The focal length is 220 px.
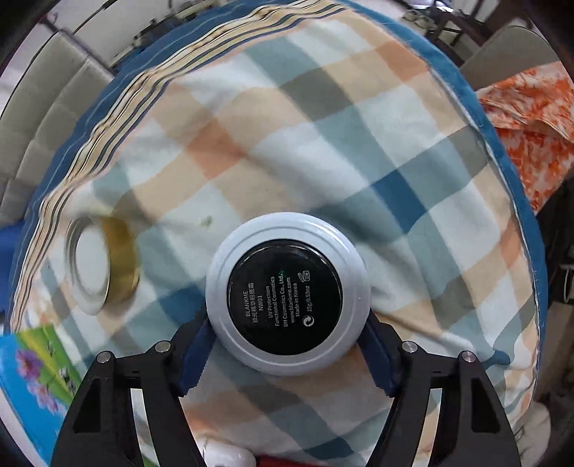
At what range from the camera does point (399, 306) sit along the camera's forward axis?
11.0 cm

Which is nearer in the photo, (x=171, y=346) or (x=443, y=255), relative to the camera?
(x=171, y=346)

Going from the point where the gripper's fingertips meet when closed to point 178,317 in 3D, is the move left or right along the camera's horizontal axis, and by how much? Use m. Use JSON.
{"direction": "left", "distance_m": 0.067}

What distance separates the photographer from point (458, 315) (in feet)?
0.35

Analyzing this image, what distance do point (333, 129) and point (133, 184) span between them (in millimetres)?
130

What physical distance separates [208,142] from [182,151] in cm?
1.8

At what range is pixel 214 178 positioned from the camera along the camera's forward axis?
4.60 inches

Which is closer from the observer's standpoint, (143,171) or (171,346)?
(171,346)

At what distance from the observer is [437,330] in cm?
10.7

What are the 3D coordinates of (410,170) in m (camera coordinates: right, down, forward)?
(0.071, -0.042, 0.106)

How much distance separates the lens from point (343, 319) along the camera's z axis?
87 millimetres

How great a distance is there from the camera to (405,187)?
107 mm

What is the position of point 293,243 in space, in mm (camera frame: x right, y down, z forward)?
(4, 0, 91)

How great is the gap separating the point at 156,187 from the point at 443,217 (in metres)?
0.18

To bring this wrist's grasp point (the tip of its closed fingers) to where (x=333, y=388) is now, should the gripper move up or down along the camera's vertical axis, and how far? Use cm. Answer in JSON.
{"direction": "down", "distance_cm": 5.3}

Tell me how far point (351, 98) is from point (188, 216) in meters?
0.12

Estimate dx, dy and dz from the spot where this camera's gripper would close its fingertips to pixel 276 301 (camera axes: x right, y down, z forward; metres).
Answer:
(-0.005, -0.013, -0.039)

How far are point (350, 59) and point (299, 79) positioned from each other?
3.9cm

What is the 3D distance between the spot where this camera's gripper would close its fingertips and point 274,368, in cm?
4.6

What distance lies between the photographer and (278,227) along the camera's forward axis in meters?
0.09

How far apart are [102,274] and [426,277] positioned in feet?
0.66

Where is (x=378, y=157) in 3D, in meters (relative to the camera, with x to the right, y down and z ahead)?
(0.051, -0.047, 0.107)

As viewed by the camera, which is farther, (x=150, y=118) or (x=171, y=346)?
(x=150, y=118)

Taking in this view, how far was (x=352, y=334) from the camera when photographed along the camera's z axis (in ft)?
0.28

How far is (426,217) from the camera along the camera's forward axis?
0.351 feet
